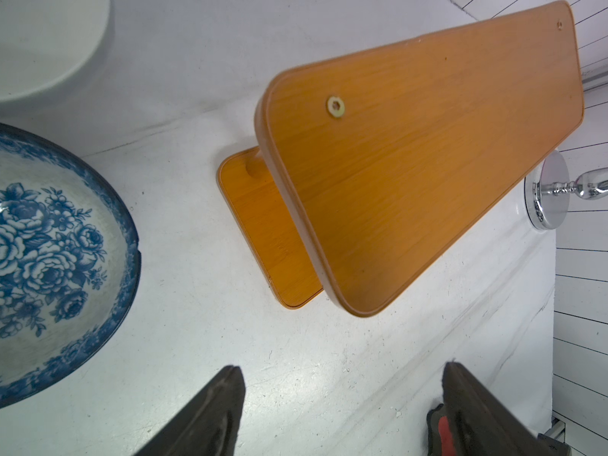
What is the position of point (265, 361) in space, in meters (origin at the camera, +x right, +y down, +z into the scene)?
(-0.033, 0.112, 0.234)

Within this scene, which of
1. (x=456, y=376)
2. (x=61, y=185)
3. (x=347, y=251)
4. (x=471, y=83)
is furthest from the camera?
(x=61, y=185)

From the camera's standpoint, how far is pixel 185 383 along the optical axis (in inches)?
8.24

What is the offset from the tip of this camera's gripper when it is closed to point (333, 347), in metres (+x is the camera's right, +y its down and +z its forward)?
(0.020, 0.065, 0.169)

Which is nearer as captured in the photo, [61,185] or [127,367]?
[61,185]

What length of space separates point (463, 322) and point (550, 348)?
330 mm

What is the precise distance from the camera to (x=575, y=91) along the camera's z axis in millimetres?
192

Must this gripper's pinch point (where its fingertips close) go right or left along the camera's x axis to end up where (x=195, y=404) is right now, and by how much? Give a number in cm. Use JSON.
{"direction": "left", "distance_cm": 4.3}

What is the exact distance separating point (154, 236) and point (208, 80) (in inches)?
4.79

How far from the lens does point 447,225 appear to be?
0.414 feet

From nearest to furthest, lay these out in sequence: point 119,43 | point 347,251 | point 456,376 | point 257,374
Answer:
point 456,376, point 347,251, point 119,43, point 257,374

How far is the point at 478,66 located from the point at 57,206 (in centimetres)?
25.6

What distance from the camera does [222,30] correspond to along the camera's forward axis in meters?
0.219

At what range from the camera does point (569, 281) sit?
0.509 m

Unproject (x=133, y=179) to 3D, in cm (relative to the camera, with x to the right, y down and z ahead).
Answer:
(-11.7, -3.2, 19.6)

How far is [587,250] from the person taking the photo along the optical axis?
48.3 cm

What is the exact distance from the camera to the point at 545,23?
168mm

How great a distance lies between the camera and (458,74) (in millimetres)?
128

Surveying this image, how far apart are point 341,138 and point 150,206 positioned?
0.161m

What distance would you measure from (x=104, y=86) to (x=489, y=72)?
24.7 cm

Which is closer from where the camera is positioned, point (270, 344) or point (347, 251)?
point (347, 251)

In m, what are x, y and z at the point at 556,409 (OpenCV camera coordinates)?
(0.589, 0.400, 0.525)

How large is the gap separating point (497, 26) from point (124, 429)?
350mm

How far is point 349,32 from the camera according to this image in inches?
10.55

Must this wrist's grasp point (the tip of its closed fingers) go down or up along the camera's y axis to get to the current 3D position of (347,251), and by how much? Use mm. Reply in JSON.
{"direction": "up", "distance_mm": 42}

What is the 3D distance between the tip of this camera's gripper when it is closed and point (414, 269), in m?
0.057

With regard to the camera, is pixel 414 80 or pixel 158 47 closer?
pixel 414 80
